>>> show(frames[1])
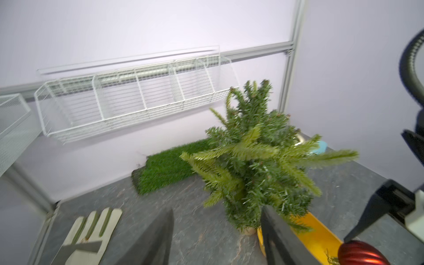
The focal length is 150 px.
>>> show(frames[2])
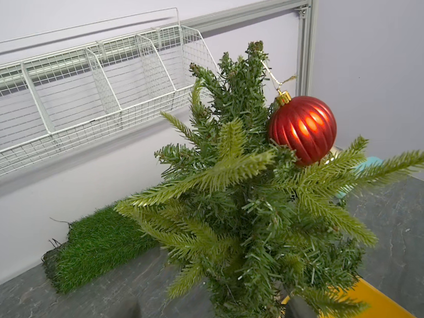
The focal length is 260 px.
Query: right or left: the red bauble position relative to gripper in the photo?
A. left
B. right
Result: B
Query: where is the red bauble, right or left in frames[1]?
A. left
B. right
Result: B
